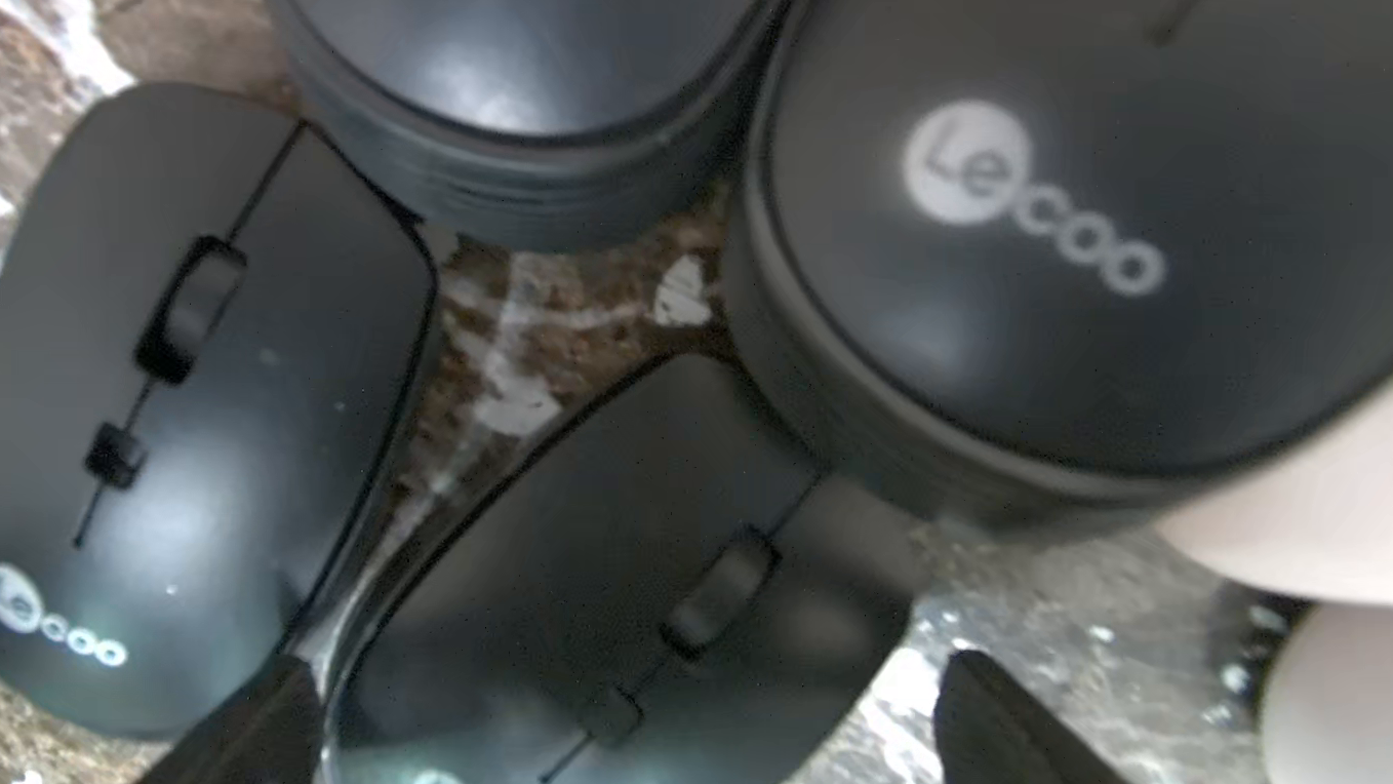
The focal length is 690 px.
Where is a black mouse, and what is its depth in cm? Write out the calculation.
Position in the image: (194, 349)
Edge pixels: (55, 715), (297, 120)
Span in the image = √((297 − 55)² + (715 − 120)²) = 642 px
Physical span ≈ 8.5 cm
Distance from the camera = focal length × physical span / span in the image = 690 × 8.5 / 642 = 9.1 cm
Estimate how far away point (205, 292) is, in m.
0.084
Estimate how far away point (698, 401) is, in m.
0.089
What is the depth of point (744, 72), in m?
0.066
